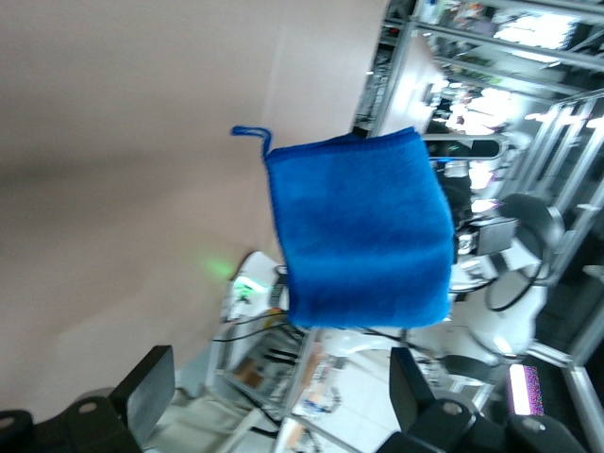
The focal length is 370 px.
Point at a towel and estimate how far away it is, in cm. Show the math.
Pixel: (358, 226)
Opposite edges: (341, 328), (343, 136)
Size in pixels = √((343 - 341)² + (328 - 136)²) = 192 px
Physical size ≈ 11.5 cm
Depth = focal length × physical size / size in pixels = 370 × 11.5 / 192 = 22.2 cm
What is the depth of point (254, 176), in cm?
94.4
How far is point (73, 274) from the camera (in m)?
0.542
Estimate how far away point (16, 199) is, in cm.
43.1
